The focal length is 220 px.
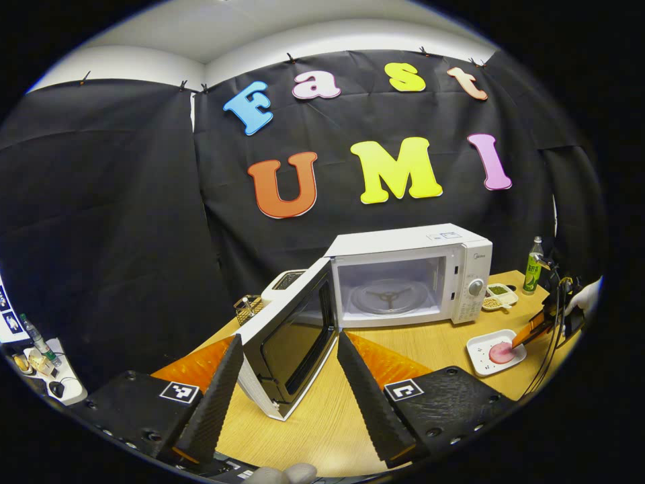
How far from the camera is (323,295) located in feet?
1.596

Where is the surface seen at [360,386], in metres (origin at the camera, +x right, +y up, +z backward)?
(0.024, -0.087, -0.090)

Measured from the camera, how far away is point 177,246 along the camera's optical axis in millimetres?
786

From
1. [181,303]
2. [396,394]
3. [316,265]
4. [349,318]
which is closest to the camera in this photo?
[396,394]

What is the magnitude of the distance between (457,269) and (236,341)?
0.521 meters

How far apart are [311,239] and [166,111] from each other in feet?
3.513

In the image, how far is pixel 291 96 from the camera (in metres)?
0.818

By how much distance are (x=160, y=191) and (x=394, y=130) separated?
1.076 meters

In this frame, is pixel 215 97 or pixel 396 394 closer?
pixel 396 394

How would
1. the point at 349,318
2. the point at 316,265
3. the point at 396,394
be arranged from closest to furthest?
the point at 396,394
the point at 316,265
the point at 349,318

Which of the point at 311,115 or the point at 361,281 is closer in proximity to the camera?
the point at 361,281

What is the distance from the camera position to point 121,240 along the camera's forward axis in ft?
1.879

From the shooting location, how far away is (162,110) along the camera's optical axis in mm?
656

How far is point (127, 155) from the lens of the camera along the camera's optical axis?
0.556 m

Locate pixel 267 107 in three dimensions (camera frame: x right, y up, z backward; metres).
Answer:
(-0.243, 0.755, -0.842)

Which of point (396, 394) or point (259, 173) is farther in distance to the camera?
point (259, 173)

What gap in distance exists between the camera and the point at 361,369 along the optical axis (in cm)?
9.7

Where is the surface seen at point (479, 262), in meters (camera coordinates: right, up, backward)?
(0.375, -0.051, -0.409)

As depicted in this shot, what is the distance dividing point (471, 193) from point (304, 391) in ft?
3.322

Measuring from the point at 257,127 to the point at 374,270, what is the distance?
0.892 m

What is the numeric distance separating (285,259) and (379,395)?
34.71 inches

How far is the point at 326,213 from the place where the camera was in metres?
0.900

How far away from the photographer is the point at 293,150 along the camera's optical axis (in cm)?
87.4
